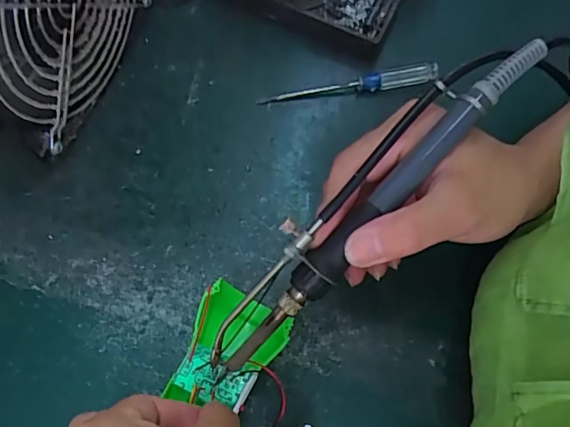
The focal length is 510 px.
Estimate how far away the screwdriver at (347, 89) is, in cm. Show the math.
Opposite edges: (257, 104), (437, 72)
Physical size across the line of sight ≈ 12.5 cm
Size in pixels = sqrt((437 - 257)^2 + (104 - 72)^2) = 183 px
Depth = focal length * physical size / size in pixels = 510 * 12.5 / 183 = 34.8 cm
